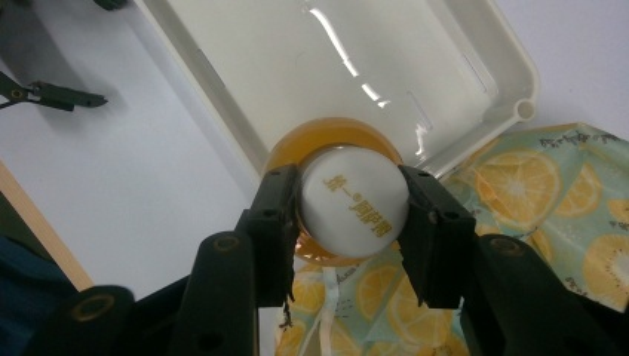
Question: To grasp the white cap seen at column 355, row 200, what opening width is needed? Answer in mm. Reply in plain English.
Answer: The white cap seen at column 355, row 200 measures 31 mm across.

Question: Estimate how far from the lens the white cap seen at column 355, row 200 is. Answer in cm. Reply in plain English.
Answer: From the lens, the white cap seen at column 355, row 200 is about 9.3 cm away.

